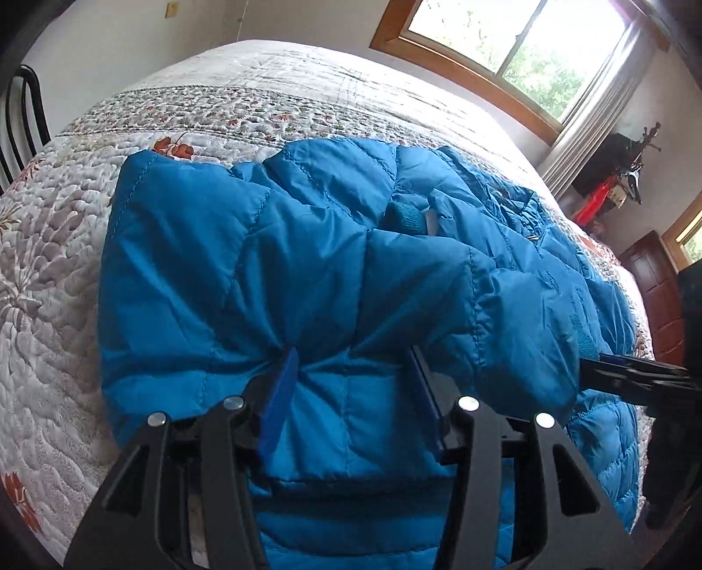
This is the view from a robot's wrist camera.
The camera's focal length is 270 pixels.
Operator: Can you tell how far the surface at (485,236) is from the camera?
A: 0.088 meters B: 0.187 meters
Robot: B
Operator: In three-dimensional space, how far apart are the surface at (223,336) and the quilted bed at (263,88)?
A: 0.404 meters B: 0.838 meters
Robot: A
Operator: Camera distance of the quilted bed at (263,88)?
A: 0.157 meters B: 0.320 meters
Robot: B
Operator: Is the surface at (223,336) less than 0.06 meters away from where the picture was taken?
A: No B: Yes
Robot: A
